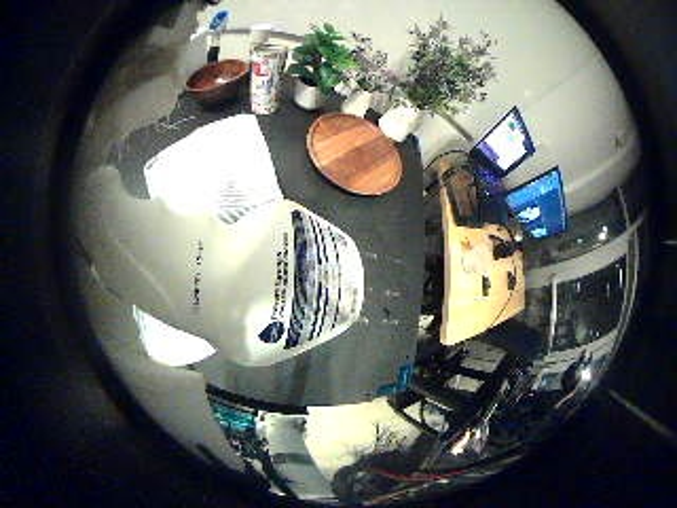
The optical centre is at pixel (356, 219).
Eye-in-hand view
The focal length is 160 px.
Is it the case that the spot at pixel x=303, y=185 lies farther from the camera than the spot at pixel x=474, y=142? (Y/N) N
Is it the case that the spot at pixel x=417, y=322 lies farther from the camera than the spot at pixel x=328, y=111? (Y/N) N
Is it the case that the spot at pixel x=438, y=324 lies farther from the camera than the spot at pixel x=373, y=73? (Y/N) Y
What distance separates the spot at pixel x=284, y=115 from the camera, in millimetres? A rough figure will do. 366 mm
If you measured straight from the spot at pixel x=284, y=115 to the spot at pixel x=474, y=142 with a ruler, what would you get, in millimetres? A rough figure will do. 791 mm
